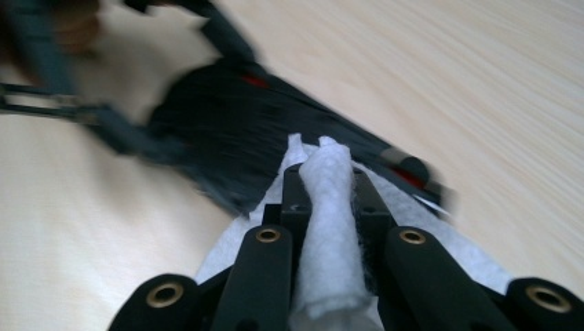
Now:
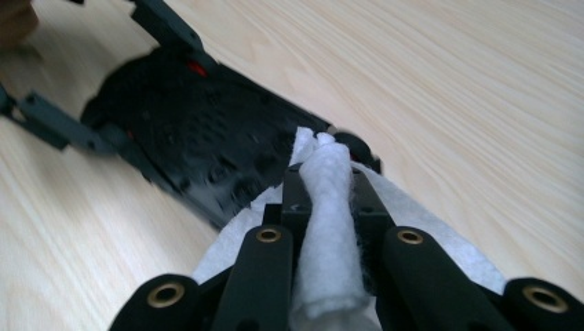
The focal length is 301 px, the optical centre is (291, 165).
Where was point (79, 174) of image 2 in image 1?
[136, 179]
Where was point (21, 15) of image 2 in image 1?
[93, 24]
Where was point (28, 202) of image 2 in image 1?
[89, 203]
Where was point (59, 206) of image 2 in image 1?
[117, 209]
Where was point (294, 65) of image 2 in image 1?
[347, 80]
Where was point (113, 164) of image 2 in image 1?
[168, 171]
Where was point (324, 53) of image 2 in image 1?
[378, 69]
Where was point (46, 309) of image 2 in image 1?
[101, 311]
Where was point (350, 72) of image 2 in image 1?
[405, 90]
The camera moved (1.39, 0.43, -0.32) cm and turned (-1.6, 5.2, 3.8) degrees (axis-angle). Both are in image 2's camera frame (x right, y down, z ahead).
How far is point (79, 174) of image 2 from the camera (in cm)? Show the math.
Match in image 1: (136, 179)
Lens distortion: small
With the camera's turn undone = (136, 179) rotated by (1.6, -5.2, -3.8) degrees = (101, 183)
Shift in x = 101 − 79 = 22 px
Pixels from centre = 101 − 291 = -190 px
Depth = (focal length × move right − pixels from centre × move ahead) ÷ shift = (301 × 1.39 − (-190) × (-0.32)) ÷ 22 = (418.39 − 60.8) ÷ 22 = 357.59 ÷ 22 = 16.3 cm
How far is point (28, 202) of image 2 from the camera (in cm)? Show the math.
Match in image 1: (89, 203)
Lens distortion: small
With the camera's turn undone = (89, 203) rotated by (1.6, -5.2, -3.8) degrees = (51, 212)
Shift in x = 51 − 28 = 23 px
Pixels from centre = 51 − 291 = -240 px
Depth = (focal length × move right − pixels from centre × move ahead) ÷ shift = (301 × 1.39 − (-240) × (-0.32)) ÷ 23 = (418.39 − 76.8) ÷ 23 = 341.59 ÷ 23 = 14.9 cm
